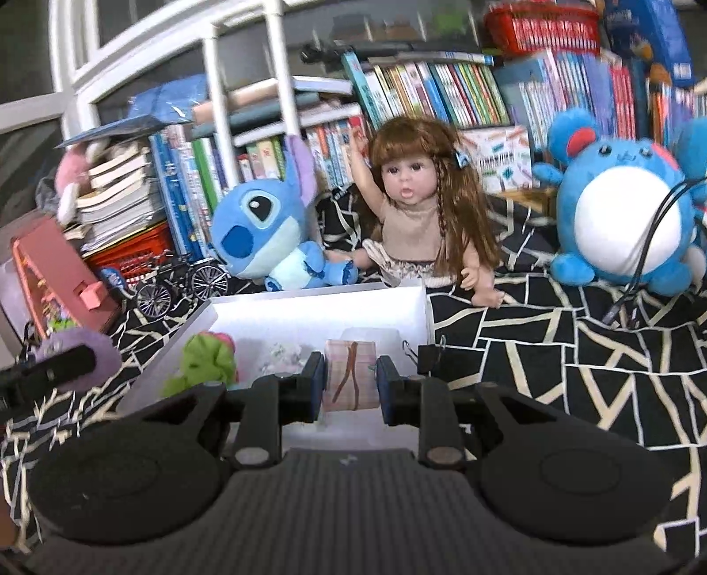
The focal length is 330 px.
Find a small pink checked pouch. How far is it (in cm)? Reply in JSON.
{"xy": [351, 376], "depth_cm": 12.1}
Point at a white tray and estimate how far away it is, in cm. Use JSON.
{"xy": [309, 309], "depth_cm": 40.0}
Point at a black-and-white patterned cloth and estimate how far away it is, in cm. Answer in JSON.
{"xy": [574, 354], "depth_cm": 25.5}
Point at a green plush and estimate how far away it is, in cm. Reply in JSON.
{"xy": [207, 362], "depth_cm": 26.1}
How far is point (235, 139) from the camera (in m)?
0.45
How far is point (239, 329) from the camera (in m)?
0.41
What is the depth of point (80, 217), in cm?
45.8
